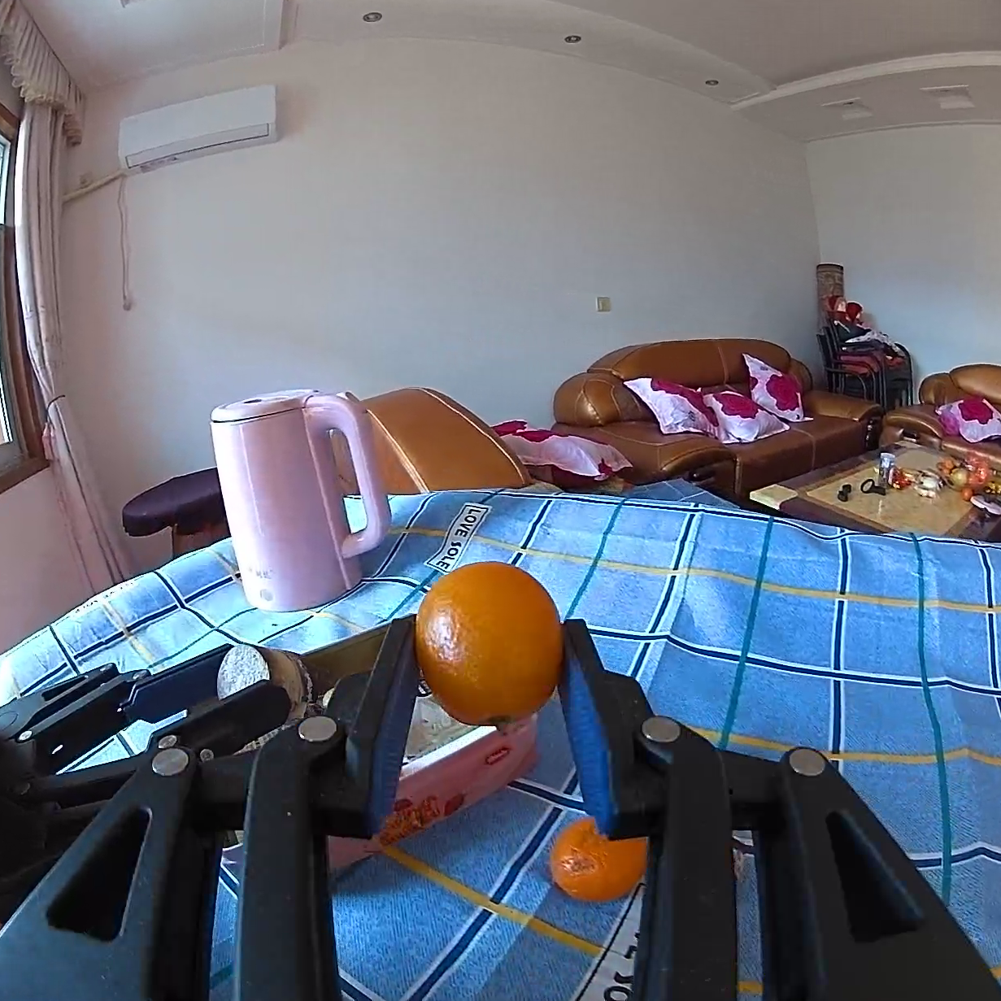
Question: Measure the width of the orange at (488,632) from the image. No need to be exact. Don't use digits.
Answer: three centimetres

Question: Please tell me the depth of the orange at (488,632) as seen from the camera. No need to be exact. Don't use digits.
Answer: ten centimetres

